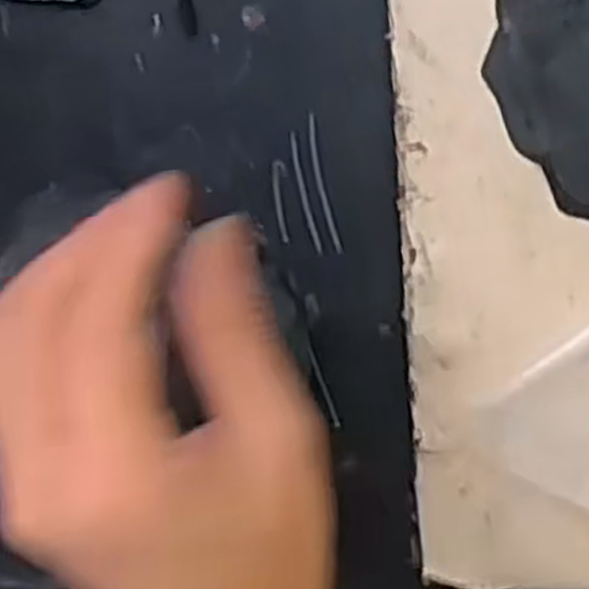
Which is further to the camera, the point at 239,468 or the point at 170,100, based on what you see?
the point at 170,100

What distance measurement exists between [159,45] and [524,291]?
15.7 centimetres

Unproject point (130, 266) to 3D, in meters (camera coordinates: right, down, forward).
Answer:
(-0.039, -0.007, 0.243)

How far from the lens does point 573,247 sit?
30.0 cm

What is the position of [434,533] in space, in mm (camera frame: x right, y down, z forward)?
(45, 75, 321)

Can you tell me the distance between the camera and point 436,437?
1.041 feet

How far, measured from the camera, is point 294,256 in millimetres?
351

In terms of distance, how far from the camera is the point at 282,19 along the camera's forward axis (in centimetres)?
34.0

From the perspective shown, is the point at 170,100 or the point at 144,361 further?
the point at 170,100

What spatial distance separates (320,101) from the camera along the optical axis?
340 millimetres

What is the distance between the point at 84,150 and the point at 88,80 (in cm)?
2.6

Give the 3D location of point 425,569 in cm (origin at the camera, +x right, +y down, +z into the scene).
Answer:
(4.3, 8.7, 32.3)

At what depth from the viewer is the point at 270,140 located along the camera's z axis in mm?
347

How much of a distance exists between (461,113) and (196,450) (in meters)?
0.13

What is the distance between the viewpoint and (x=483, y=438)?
314mm

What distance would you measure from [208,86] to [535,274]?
0.14 metres

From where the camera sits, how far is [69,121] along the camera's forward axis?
37.3cm

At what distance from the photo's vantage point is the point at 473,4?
298 mm

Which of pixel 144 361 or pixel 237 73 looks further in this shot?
pixel 237 73

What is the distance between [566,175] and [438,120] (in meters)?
0.04
